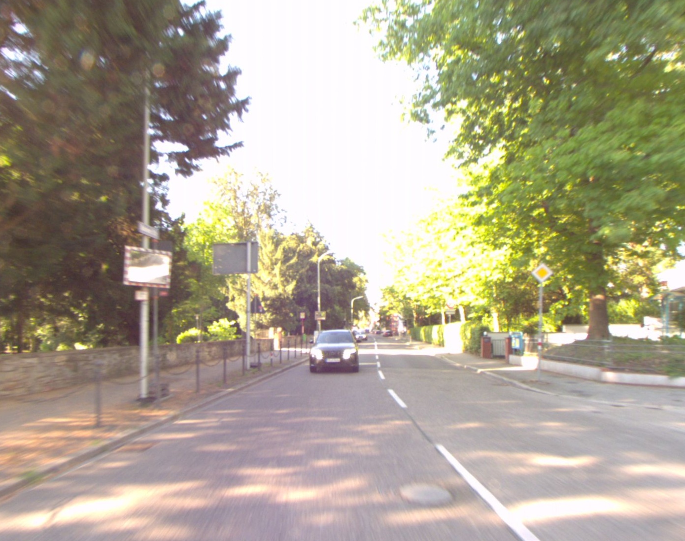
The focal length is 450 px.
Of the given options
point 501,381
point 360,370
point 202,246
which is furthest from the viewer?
point 202,246

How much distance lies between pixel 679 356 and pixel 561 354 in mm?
4842

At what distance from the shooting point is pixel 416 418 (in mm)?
8055

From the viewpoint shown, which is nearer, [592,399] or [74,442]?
[74,442]

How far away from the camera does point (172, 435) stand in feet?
22.2

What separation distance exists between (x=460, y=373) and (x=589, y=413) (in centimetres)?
845

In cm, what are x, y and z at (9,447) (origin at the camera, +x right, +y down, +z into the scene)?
(-471, 245, 553)

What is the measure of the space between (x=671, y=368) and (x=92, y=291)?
727 inches

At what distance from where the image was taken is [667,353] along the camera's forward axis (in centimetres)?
1351

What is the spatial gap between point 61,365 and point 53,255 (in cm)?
342

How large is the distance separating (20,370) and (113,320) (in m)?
10.1

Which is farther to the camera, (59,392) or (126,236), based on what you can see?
(126,236)

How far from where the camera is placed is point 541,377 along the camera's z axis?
14.9 metres

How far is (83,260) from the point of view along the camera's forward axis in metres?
15.9

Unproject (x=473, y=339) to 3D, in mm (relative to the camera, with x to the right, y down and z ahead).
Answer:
(7555, 4191, 27319)

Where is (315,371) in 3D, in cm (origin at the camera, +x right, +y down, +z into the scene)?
(-116, 402, 1742)

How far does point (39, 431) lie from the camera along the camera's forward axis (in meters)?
6.41

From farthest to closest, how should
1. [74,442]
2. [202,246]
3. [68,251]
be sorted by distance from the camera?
[202,246] → [68,251] → [74,442]

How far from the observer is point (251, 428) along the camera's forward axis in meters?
7.24

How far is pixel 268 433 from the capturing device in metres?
7.00

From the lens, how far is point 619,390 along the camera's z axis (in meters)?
11.8

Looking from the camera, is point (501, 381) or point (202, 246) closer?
point (501, 381)

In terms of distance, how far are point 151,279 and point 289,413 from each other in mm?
3813
